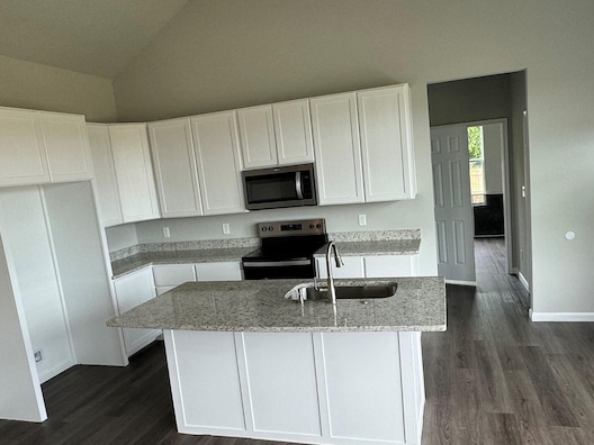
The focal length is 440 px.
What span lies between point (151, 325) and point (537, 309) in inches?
134

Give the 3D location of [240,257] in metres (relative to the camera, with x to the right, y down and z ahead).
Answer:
(-0.54, 0.34, 4.16)

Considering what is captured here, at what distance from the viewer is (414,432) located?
2279mm

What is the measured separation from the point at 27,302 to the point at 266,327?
105 inches

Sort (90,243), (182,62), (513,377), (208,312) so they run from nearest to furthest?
(208,312)
(513,377)
(90,243)
(182,62)

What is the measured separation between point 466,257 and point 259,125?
3129 mm

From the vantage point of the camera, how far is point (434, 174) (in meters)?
5.56

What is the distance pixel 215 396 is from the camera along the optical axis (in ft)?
8.66

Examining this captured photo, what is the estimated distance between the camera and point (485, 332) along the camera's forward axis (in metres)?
3.84

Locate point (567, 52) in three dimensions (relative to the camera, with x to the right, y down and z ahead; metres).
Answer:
(2.24, -1.41, 3.58)

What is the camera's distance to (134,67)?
4.80 m

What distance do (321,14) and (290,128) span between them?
3.74 ft

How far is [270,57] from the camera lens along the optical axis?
171 inches

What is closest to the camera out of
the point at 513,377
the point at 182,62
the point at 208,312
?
the point at 208,312

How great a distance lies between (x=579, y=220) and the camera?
3717 mm

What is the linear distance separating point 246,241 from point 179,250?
812 mm

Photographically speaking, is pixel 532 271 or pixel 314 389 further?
pixel 532 271

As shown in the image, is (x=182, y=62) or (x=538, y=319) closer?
(x=538, y=319)

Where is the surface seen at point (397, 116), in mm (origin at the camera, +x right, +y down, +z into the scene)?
(849, -893, 3676)

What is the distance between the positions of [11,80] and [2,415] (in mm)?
2649

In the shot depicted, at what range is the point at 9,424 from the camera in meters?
3.17

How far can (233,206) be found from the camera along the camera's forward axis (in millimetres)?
4286
